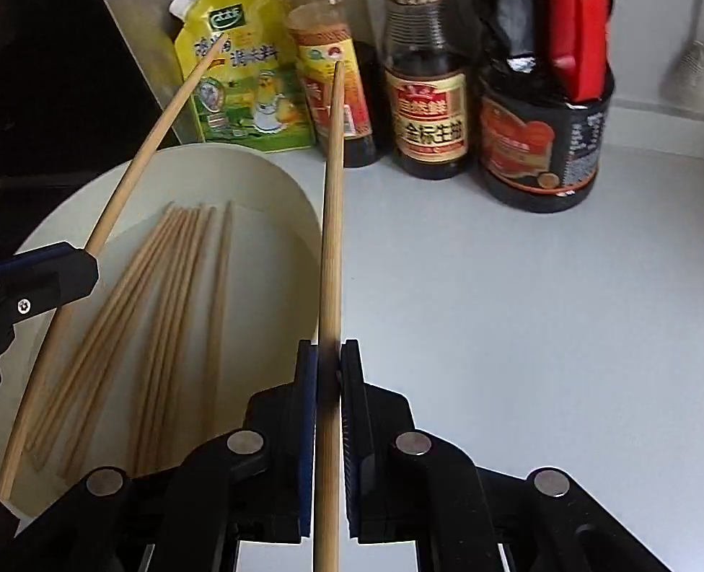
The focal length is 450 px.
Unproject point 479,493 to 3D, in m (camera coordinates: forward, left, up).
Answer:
(0.068, -0.022, -0.036)

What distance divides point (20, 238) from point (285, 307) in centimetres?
41.4

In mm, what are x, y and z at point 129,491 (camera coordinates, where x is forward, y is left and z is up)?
(64, 38, -37)

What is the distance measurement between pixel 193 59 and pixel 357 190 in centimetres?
20.9

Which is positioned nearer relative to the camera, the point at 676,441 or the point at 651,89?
the point at 676,441

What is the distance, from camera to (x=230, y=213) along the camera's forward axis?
1.107 ft

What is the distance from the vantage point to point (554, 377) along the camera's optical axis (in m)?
0.249

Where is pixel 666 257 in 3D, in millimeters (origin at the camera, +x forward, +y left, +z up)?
(272, -238, 17)

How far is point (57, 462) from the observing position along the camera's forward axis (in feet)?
0.792

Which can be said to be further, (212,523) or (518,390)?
(518,390)

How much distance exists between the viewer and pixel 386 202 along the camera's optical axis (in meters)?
0.353

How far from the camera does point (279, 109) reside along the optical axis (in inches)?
15.09

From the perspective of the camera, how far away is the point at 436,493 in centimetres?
6.8

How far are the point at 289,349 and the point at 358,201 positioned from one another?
0.486 feet

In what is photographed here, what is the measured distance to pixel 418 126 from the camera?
1.022 feet

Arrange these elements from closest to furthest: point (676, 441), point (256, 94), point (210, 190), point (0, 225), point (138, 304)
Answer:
point (676, 441) < point (138, 304) < point (210, 190) < point (256, 94) < point (0, 225)

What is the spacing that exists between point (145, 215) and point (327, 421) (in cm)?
31.4

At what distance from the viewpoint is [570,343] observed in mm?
258

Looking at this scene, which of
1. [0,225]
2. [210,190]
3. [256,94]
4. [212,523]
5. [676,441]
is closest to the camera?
[212,523]

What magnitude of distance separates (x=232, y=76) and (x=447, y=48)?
0.703ft

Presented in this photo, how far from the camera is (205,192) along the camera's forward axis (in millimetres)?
344

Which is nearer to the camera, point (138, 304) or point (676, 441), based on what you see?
point (676, 441)

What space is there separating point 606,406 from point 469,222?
0.553 feet
